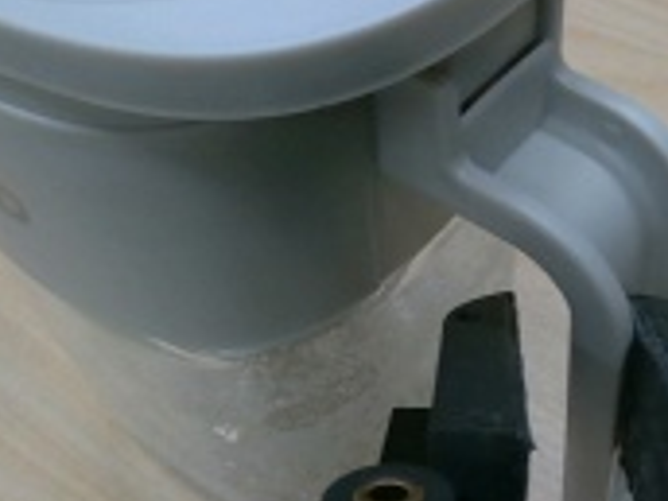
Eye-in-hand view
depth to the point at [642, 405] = 3 inches
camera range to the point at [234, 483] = 6 inches
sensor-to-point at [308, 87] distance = 3 inches
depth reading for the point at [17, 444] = 7 inches
